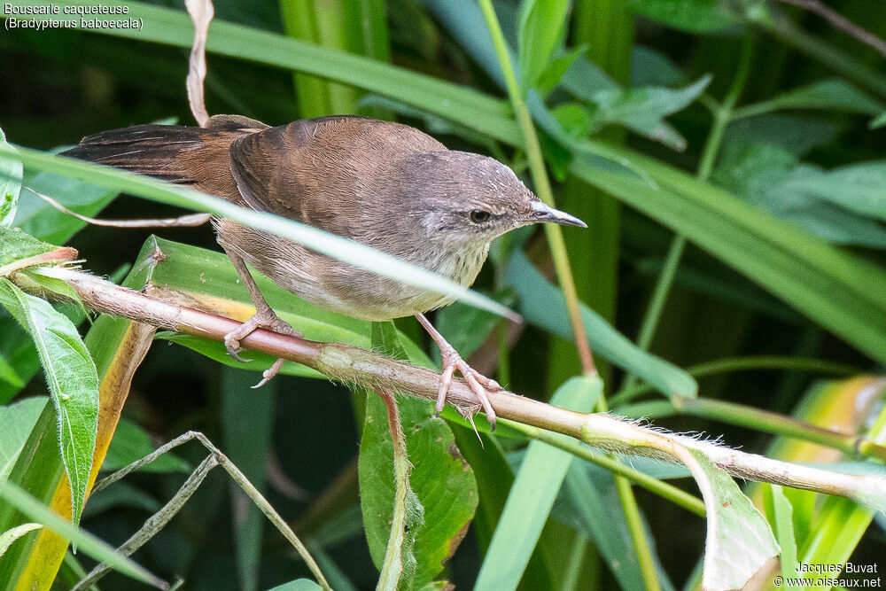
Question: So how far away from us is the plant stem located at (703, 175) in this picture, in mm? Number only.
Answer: 360

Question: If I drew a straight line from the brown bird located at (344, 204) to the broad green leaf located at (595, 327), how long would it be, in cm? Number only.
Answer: 7.8

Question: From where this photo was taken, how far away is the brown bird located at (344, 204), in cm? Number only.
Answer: 28.7

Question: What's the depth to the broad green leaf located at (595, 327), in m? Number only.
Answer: 0.313

